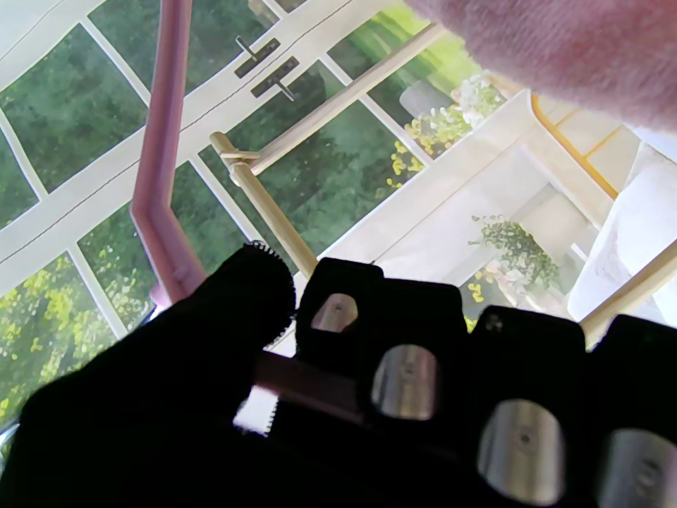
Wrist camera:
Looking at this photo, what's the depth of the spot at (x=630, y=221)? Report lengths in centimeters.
42.6 centimeters.
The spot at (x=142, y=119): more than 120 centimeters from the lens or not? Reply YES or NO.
NO.
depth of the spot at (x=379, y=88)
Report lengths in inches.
19.6 inches.
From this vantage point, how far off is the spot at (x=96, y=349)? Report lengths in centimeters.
46.0 centimeters.
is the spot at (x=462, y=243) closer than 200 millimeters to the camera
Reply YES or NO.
NO.
